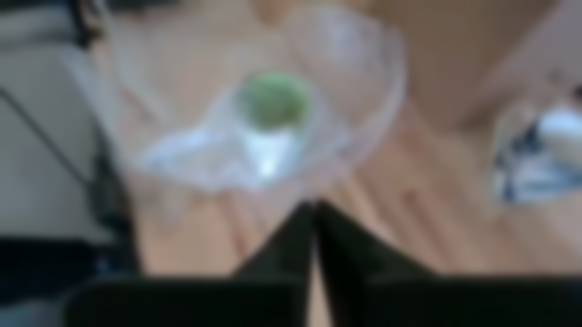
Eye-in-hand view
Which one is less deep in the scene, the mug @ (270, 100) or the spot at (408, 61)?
The mug @ (270, 100)
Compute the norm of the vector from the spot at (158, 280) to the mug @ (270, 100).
Approximately 29.6 centimetres
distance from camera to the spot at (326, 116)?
Approximately 43.8 centimetres
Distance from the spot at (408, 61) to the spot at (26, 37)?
Approximately 60.3 centimetres
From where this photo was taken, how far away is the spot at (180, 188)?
Approximately 36.8 centimetres
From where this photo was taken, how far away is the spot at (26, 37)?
Approximately 45.6 centimetres
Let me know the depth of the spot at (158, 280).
Approximately 3.4 centimetres
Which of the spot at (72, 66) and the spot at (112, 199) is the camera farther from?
The spot at (72, 66)
